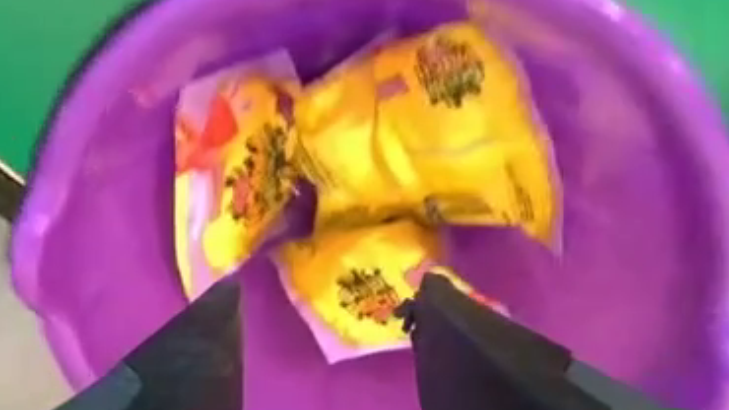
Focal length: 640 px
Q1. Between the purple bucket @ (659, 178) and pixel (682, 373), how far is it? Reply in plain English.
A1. I get 5 cm.

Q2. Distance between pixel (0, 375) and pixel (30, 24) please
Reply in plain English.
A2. About 134 cm apart.

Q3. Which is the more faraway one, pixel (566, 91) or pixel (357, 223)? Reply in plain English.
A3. Looks like pixel (357, 223).

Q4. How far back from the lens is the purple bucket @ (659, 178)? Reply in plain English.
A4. Estimated at 16 cm.

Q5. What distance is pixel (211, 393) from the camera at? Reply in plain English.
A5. Maybe 7 cm.

